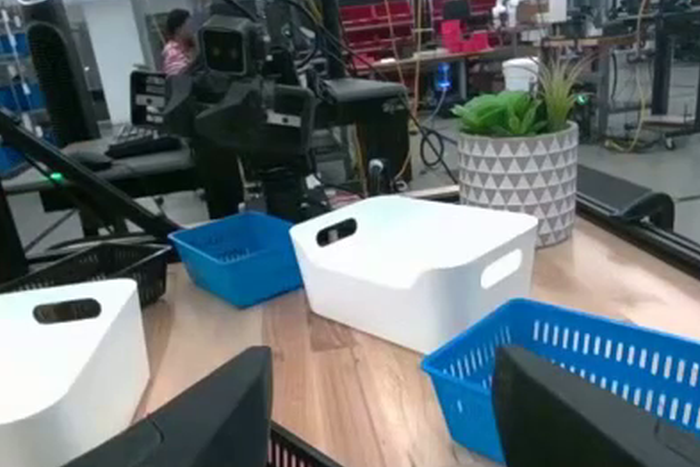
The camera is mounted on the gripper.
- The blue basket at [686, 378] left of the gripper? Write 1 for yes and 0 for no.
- 0
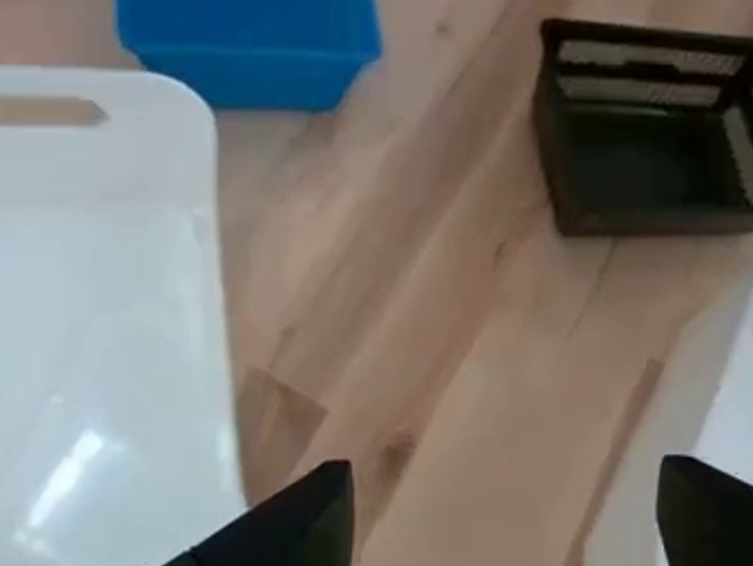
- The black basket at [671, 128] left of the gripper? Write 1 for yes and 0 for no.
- 0
